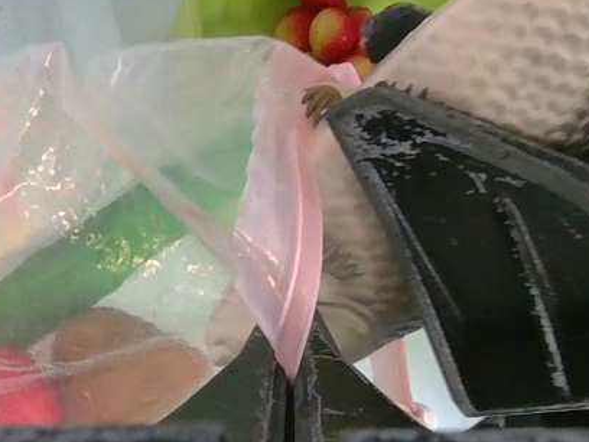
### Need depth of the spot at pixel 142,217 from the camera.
0.309 m

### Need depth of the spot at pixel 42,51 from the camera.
0.387 m

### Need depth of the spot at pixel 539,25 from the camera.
0.112 m

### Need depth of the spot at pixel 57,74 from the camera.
0.364 m

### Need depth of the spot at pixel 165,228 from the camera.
0.306 m

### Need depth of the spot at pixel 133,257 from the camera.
0.301 m

